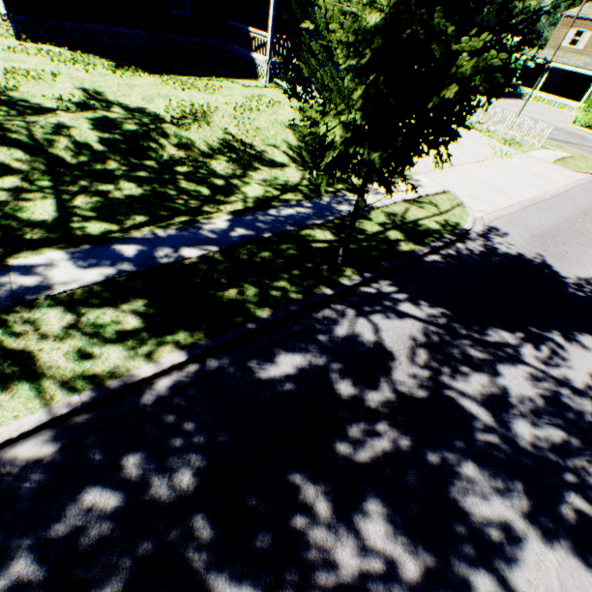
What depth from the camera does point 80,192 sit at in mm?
7108

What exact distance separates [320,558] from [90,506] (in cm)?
241

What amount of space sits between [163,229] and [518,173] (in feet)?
51.3

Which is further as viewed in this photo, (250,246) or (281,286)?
(250,246)

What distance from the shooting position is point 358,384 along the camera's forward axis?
4735 millimetres

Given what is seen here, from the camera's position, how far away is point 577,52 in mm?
35384

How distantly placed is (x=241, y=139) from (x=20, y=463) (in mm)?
10007

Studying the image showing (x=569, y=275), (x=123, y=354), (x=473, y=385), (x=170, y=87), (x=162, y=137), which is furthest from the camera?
(x=170, y=87)

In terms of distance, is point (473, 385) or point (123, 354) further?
point (473, 385)

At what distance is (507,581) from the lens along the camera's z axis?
10.7 ft

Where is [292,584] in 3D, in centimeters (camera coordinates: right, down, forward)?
(-3, 278, 298)

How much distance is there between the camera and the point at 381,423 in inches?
171

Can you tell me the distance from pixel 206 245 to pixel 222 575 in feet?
17.2

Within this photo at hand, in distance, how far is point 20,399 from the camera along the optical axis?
369 centimetres

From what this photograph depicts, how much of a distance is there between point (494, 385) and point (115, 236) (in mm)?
7462

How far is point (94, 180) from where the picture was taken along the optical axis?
7.53m

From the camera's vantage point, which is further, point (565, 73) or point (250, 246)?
point (565, 73)

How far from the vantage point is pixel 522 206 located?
11.4 m

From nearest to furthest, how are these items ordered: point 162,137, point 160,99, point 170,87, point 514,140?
point 162,137 < point 160,99 < point 170,87 < point 514,140

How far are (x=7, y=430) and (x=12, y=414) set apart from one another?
19 cm

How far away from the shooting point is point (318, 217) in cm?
811

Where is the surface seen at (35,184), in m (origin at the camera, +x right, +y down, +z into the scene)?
(-5.88, -2.52, 6.99)

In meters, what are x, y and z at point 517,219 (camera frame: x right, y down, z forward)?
(7.45, -2.60, 10.44)
